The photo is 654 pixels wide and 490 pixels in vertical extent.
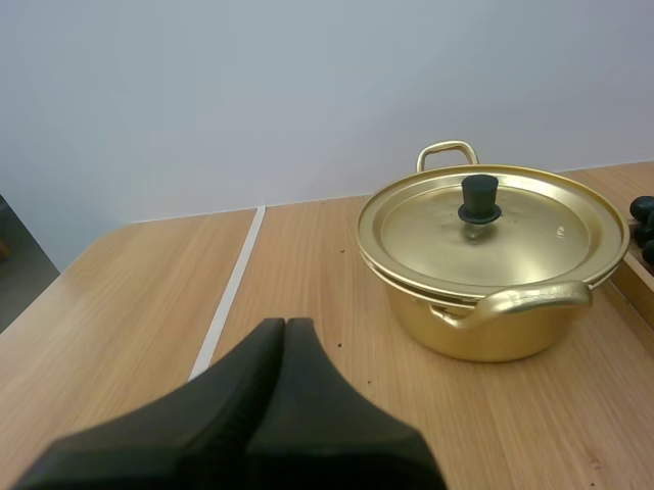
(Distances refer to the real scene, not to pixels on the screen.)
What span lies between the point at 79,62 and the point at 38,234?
0.873 feet

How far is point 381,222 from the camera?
0.297 m

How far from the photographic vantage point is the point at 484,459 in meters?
0.208

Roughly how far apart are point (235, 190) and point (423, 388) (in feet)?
1.137

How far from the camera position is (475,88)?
1.372 ft

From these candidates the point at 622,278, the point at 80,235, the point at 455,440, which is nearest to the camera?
the point at 455,440

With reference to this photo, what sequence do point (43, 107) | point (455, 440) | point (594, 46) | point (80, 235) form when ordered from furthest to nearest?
point (80, 235) → point (43, 107) → point (594, 46) → point (455, 440)

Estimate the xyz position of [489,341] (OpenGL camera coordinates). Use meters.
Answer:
(0.092, -0.058, -0.234)

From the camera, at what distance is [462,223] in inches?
10.44

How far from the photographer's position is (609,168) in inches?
17.80

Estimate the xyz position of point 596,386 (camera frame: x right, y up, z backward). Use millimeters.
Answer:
(156, -85, -234)

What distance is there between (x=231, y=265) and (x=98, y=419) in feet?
0.585

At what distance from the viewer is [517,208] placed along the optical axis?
0.271 metres

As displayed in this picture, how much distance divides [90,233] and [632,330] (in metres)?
0.615

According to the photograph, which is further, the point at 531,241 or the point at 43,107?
the point at 43,107

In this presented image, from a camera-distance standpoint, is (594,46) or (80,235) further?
(80,235)

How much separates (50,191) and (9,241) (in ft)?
8.562

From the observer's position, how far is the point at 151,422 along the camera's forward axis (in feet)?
0.201

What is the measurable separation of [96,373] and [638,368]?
37.9 cm

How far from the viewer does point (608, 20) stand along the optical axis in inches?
14.90

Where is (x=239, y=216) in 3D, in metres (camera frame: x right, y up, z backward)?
(-0.119, 0.034, -0.500)

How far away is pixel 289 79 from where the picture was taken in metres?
0.422

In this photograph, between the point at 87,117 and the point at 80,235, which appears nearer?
the point at 87,117
